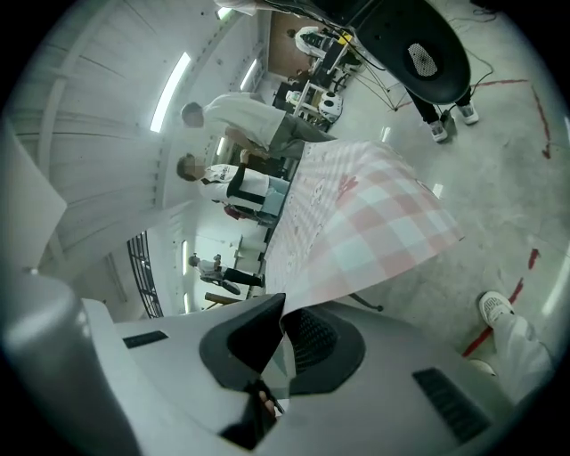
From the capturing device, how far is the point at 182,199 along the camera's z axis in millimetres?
2962

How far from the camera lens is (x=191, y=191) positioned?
3258 mm

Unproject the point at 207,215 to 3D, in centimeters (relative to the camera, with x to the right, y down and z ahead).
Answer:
(-224.7, -35.1, 358.4)

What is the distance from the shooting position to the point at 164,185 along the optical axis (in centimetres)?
202.5

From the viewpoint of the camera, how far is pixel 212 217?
362.5cm

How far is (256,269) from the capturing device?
404.8cm

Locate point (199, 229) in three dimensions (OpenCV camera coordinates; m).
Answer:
(-2.604, 0.038, 3.656)

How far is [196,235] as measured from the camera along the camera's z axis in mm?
3699

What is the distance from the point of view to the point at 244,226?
12.451 feet

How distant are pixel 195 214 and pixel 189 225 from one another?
0.435 meters

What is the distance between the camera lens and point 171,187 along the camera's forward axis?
7.840ft

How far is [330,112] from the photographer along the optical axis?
6.395 feet

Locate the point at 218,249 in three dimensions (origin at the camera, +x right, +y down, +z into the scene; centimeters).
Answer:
(-207.3, 67.5, 390.0)
